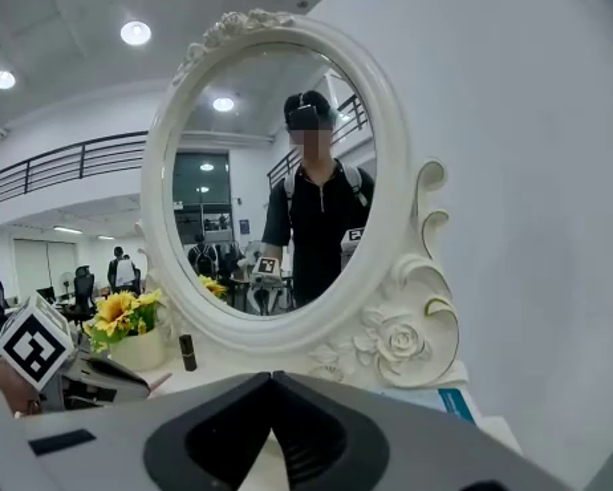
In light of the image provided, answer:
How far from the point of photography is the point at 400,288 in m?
0.256

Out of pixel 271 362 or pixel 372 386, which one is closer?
pixel 372 386

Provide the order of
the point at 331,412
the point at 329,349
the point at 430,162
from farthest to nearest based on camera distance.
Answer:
1. the point at 329,349
2. the point at 430,162
3. the point at 331,412

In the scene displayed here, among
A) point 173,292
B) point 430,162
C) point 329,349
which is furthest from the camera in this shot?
point 173,292

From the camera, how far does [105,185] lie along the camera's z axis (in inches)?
101.30

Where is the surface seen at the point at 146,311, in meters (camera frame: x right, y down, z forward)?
(-0.332, 0.131, 0.323)

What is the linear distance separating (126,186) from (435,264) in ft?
14.303

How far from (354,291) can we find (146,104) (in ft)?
16.415

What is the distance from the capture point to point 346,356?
27.6 centimetres

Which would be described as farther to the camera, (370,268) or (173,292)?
(173,292)

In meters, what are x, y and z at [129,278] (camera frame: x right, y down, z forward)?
(-2.649, 0.416, 2.288)

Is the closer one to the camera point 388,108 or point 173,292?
point 388,108

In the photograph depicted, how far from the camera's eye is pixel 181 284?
1.189 feet

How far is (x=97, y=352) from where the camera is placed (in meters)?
0.222

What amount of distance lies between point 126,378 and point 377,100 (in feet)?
1.671

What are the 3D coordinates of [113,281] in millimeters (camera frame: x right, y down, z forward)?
(-2903, 465, 2167)

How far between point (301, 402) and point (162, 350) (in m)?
0.428

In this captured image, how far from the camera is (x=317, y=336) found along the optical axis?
277 mm

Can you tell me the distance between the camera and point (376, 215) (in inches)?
10.32

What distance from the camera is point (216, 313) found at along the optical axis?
0.348m

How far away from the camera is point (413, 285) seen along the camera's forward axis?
0.253 m

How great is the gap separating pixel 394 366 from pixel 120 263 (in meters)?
3.617

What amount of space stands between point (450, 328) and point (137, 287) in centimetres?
348.4
